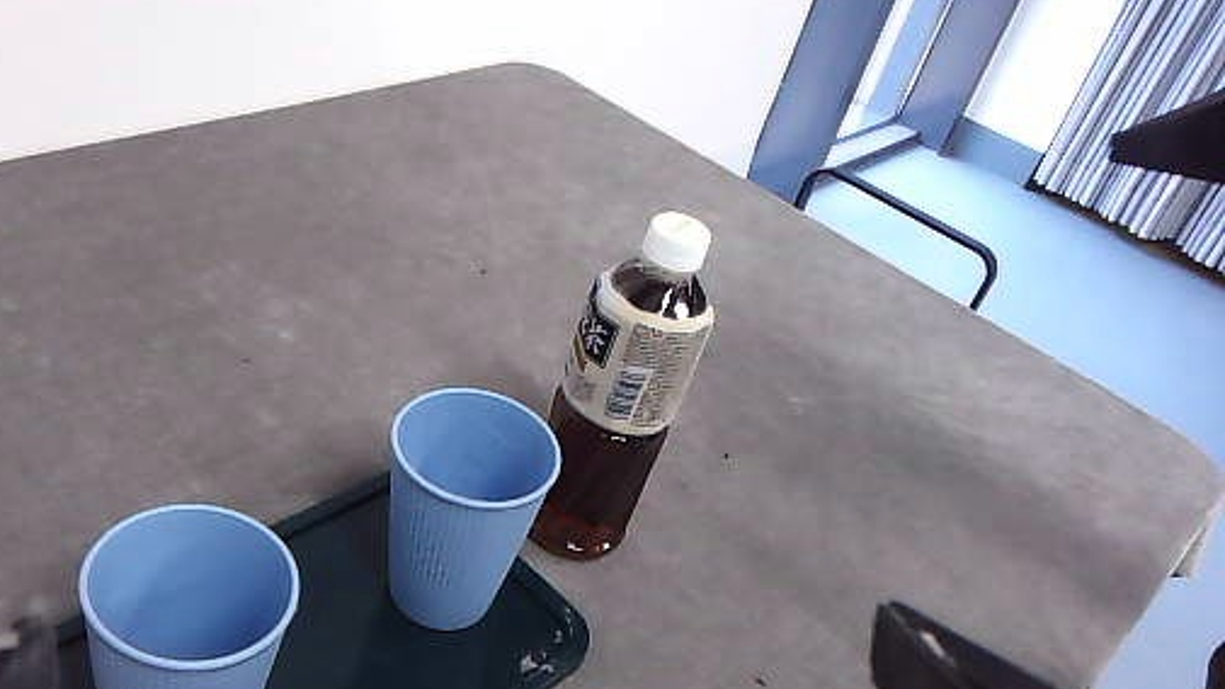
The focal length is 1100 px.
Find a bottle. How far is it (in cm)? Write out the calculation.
Position in the image: (646, 321)
Endpoints: (568, 362), (678, 408)
Size in pixels = √((678 − 568)² + (408 − 362)²) = 119 px
Real size ≈ 6.3 cm
Depth = focal length × real size ÷ size in pixels = 1100 × 6.3 ÷ 119 = 58.2 cm
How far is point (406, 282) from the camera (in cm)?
83.8
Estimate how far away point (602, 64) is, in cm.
134.9
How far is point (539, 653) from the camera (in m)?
0.581
